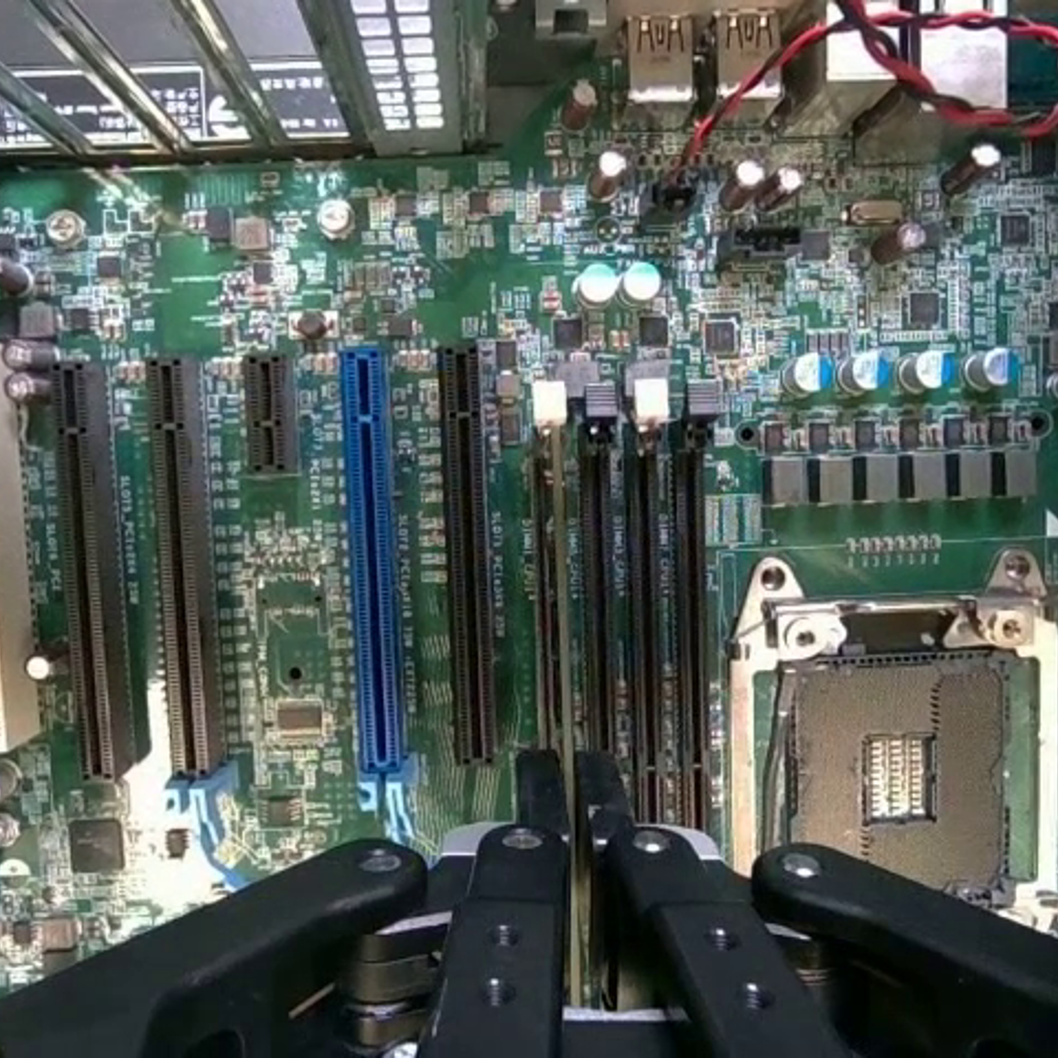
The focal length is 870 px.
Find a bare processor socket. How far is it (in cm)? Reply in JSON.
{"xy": [891, 761], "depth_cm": 19.8}
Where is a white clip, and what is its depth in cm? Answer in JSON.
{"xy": [552, 404], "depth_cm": 17.5}
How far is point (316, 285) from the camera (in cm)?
19.0
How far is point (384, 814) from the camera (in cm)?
19.1
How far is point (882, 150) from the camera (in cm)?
18.8
